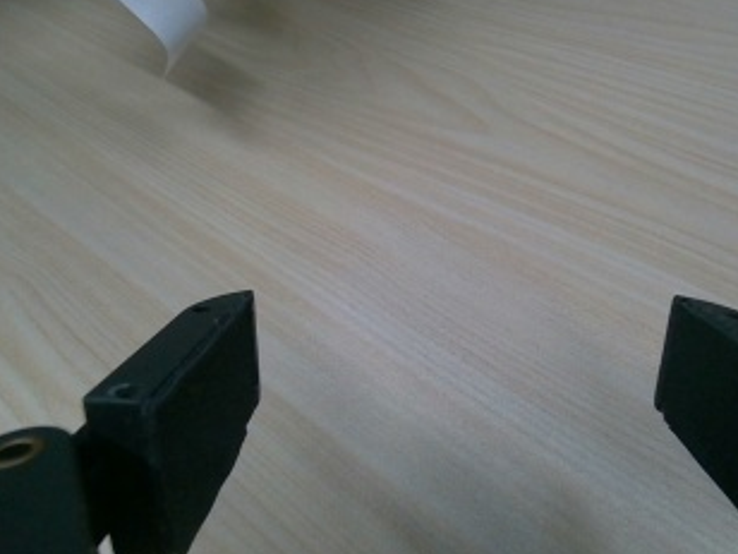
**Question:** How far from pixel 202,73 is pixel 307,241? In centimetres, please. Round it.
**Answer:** 12 cm.

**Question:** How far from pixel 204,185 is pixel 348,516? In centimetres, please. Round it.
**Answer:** 13 cm.

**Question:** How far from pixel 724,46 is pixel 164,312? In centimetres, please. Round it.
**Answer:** 27 cm.

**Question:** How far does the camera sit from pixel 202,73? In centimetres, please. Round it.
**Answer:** 25 cm.

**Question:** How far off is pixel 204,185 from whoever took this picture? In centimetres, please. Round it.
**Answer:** 20 cm.

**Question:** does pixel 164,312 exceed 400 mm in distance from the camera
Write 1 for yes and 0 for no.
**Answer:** 0

